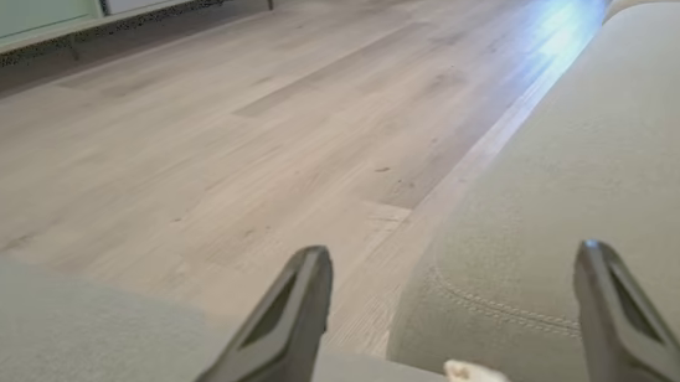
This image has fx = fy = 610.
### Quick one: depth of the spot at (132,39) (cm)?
272.2 cm

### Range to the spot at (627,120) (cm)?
65.0 cm

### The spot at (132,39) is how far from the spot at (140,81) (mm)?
627 mm

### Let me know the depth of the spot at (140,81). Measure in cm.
218.6 cm

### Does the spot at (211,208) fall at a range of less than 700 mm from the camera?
nope

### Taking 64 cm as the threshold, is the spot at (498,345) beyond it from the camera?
nope

